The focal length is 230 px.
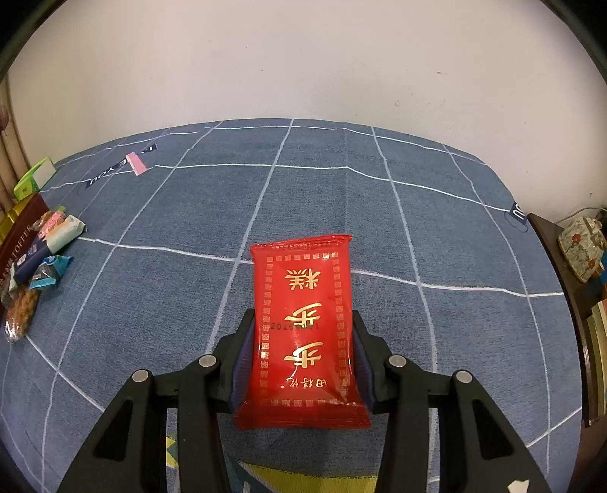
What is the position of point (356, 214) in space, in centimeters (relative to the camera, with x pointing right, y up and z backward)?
(4.4, 3.5, -18.4)

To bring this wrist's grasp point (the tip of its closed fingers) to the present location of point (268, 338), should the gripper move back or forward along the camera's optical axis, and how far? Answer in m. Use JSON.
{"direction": "back", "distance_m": 0.027}

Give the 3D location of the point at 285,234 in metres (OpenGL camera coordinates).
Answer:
(-0.012, 0.017, -0.168)

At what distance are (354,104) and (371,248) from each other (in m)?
0.272

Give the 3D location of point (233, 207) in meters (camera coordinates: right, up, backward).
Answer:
(-0.058, 0.042, -0.188)

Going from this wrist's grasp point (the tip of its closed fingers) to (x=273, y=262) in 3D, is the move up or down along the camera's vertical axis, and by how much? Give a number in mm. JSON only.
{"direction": "up", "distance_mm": 34}

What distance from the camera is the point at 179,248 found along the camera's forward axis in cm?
15.9

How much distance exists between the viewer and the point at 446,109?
267 millimetres

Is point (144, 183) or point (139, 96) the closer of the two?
point (144, 183)

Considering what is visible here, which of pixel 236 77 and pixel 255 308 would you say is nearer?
pixel 255 308

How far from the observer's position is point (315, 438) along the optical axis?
0.087m

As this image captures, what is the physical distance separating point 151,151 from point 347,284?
1.164 ft

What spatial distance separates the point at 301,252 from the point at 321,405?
78mm

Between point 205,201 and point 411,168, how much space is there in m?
0.229

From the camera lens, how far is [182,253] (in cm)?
15.6

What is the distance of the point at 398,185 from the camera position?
0.708 ft

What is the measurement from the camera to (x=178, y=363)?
4.20 inches

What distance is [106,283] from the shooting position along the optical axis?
0.136 meters

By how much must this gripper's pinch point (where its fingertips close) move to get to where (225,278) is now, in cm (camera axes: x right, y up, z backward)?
(-5.0, 2.3, -1.5)

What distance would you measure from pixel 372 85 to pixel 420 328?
34.1 cm

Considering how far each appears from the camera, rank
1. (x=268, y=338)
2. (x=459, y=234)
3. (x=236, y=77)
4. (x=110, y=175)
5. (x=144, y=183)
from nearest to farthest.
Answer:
1. (x=268, y=338)
2. (x=459, y=234)
3. (x=144, y=183)
4. (x=110, y=175)
5. (x=236, y=77)

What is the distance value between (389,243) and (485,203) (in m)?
0.170

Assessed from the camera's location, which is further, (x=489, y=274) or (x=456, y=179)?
(x=456, y=179)

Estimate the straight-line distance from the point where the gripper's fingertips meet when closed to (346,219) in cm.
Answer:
9.0

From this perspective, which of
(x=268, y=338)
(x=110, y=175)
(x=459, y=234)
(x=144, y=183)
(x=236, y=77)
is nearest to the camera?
(x=268, y=338)

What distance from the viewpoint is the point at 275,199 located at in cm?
19.4

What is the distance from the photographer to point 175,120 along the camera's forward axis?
13.51 inches
